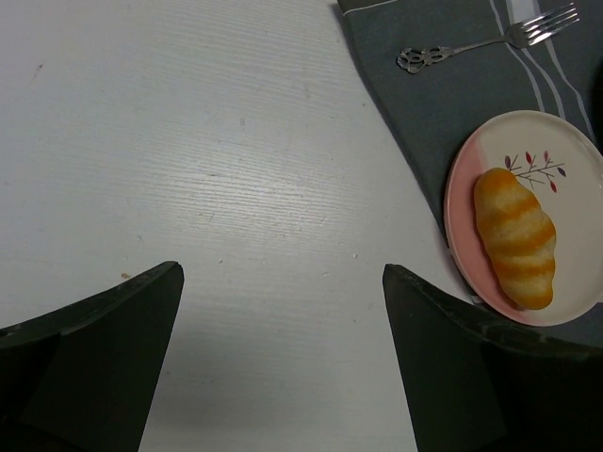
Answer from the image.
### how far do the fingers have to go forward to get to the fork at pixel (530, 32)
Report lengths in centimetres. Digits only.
32.3

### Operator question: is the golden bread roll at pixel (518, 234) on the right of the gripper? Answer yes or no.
yes

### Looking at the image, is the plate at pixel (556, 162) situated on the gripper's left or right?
right

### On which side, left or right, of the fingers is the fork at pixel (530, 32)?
right

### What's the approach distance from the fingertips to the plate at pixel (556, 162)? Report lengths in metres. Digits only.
0.210

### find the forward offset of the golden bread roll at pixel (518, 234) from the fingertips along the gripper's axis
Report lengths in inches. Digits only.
4.5

